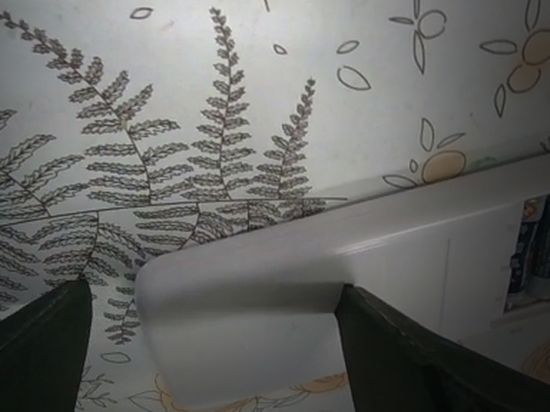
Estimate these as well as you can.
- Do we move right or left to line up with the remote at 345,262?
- Right
